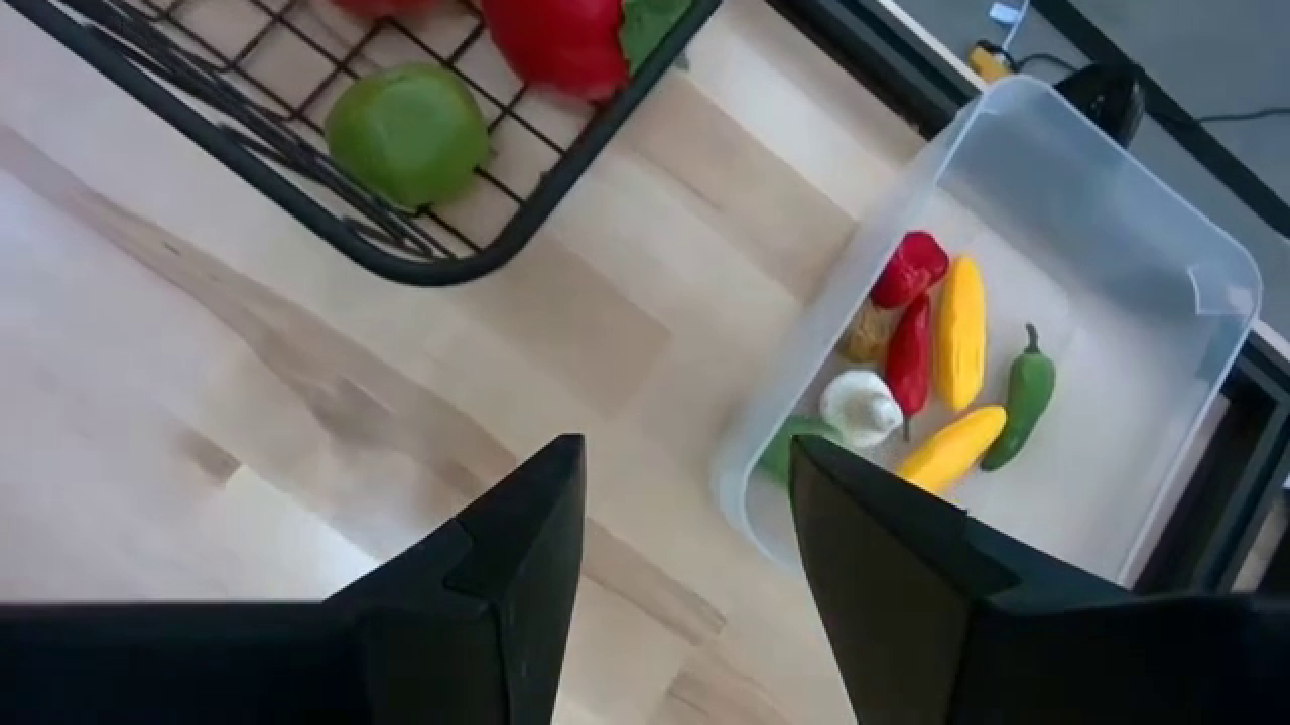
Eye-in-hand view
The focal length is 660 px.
**Which direction, right or left as seen by the camera, moves the garlic bulb horizontally farther from the green fruit @ (406, 133)?**
right

**If the photo were cut vertically halfway between the green fruit @ (406, 133) and the garlic bulb, would the green fruit @ (406, 133) be on the right or left piece?**
left

